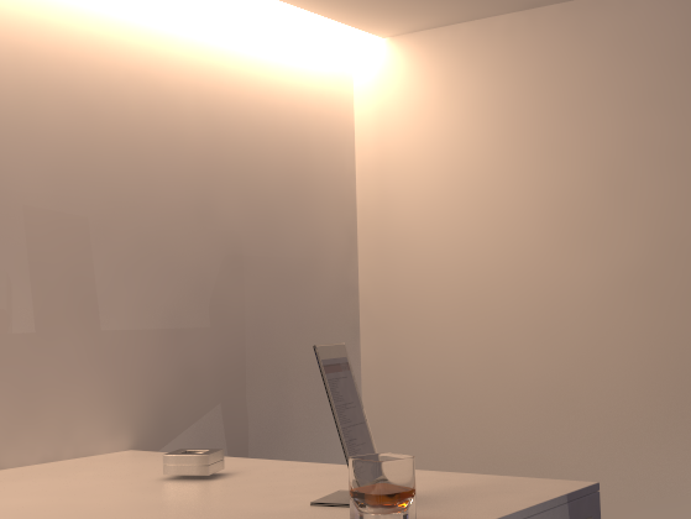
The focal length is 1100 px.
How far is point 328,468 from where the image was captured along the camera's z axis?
2835mm

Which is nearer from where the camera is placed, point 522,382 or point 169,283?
point 169,283

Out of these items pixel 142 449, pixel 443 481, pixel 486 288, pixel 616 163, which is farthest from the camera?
pixel 486 288

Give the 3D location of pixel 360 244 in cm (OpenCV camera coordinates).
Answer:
(6, -6, 445)

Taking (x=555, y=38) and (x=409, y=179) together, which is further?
(x=409, y=179)

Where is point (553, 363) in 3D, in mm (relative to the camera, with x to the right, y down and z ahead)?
(746, 376, 3968)

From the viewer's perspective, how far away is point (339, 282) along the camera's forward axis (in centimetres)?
433

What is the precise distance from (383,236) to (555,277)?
75 centimetres

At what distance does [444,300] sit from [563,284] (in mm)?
489

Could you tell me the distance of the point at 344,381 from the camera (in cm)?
237

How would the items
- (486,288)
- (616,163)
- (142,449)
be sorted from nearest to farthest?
(142,449) → (616,163) → (486,288)

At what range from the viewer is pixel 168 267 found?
354 cm

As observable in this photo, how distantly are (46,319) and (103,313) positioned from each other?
0.72 ft

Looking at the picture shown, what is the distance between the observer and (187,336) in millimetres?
3595

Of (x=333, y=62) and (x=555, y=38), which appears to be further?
(x=333, y=62)

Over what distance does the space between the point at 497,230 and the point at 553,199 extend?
9.7 inches

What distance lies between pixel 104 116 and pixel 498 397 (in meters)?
1.78

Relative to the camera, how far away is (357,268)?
175 inches

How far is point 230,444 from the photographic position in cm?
374

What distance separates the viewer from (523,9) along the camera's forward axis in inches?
160

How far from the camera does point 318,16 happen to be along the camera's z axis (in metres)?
4.31

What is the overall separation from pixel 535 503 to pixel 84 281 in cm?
159

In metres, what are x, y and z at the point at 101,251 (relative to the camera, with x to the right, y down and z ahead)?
(-0.74, -0.02, 3.30)
